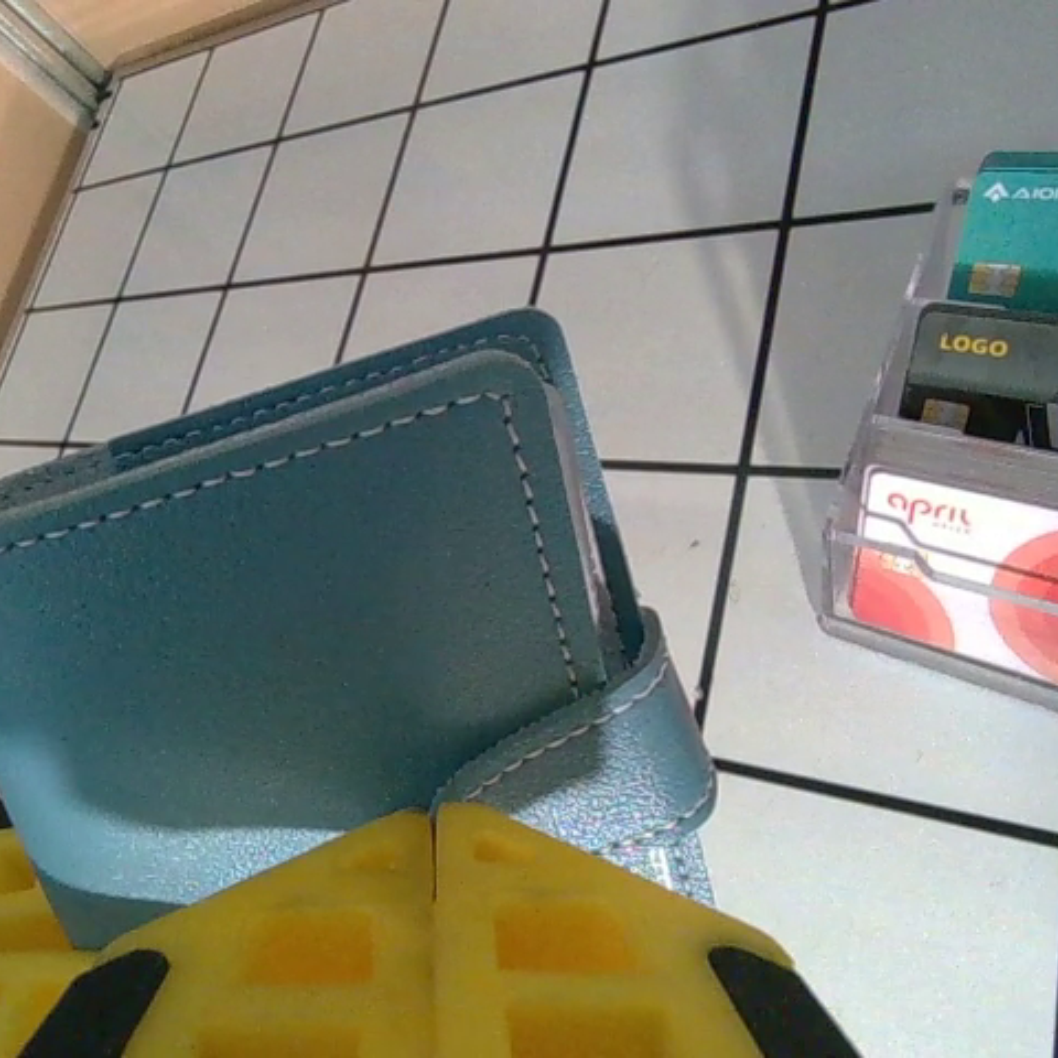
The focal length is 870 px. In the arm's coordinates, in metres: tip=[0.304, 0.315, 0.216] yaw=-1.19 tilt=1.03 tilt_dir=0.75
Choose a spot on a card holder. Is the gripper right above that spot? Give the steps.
Card holder: at (256, 642)
Going straight down, the gripper lands at: (794, 920)
Offset right in the picture: about -0.005 m
Offset up in the picture: about 0.018 m
Picture right, in the arm's axes = (cos(yaw), sin(yaw)) = (cos(-1.19), sin(-1.19)) = (0.372, -0.928)
Picture up, in the arm's axes = (-sin(yaw), cos(yaw)) = (0.928, 0.372)
Move = offset right * picture right + offset up * picture up = -0.005 * (0.372, -0.928) + 0.018 * (0.928, 0.372) = (0.015, 0.011) m
Goal = tip + move = (0.304, 0.315) + (0.015, 0.011) = (0.319, 0.326) m
Length of the move = sqrt(0.015^2 + 0.011^2) = 0.019 m
Lined up (within 0.02 m)? 0.019 < 0.02, so yes
